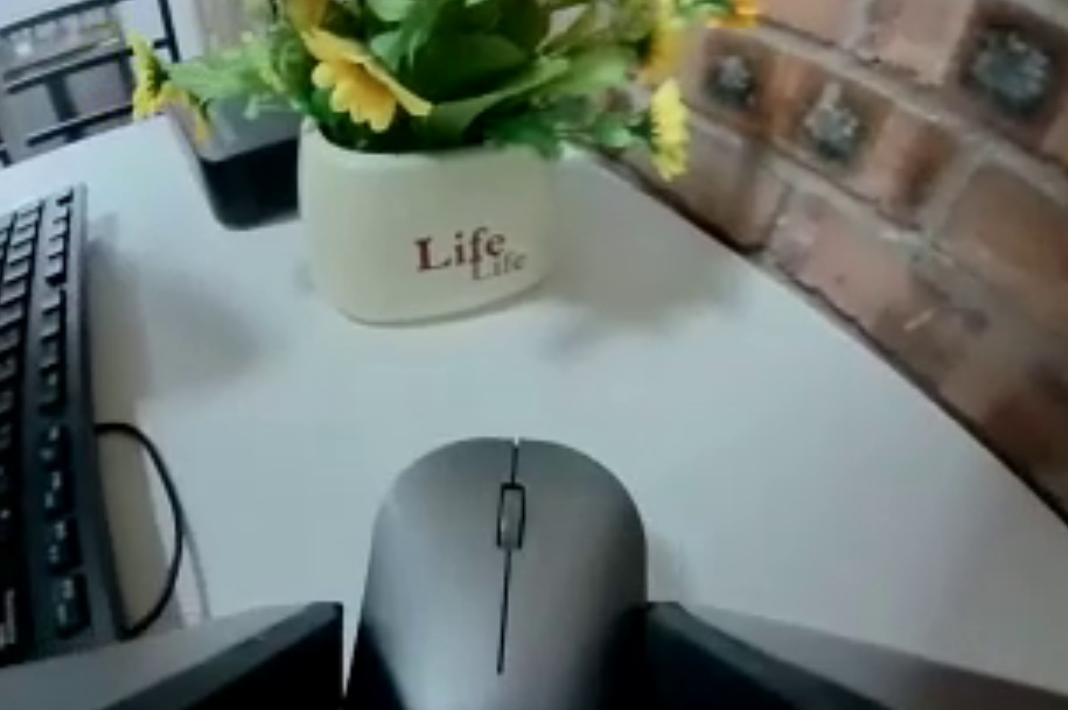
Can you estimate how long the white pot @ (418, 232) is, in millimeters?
roughly 110 mm
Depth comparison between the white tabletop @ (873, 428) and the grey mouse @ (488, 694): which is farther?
the white tabletop
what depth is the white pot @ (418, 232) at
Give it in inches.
roughly 8.0 in
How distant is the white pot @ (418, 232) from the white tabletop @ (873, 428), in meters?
roughly 0.214 m
